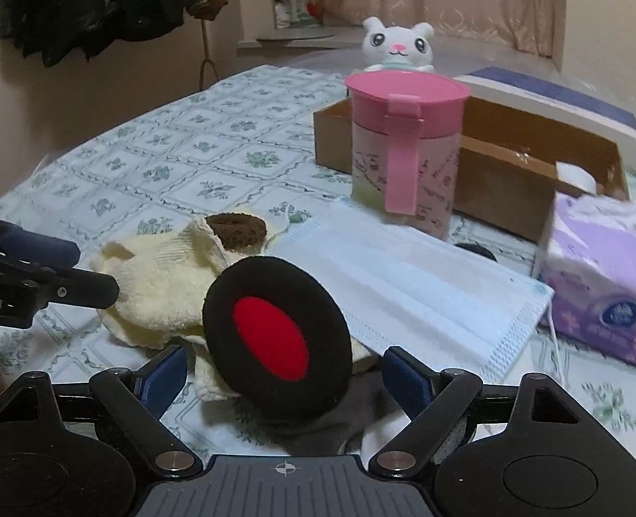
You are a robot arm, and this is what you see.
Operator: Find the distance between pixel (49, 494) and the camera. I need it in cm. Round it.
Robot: 4 centimetres
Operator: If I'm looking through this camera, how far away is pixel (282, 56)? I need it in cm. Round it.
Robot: 157 centimetres
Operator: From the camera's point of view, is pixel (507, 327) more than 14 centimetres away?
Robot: yes
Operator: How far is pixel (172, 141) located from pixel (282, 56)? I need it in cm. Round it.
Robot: 131 centimetres
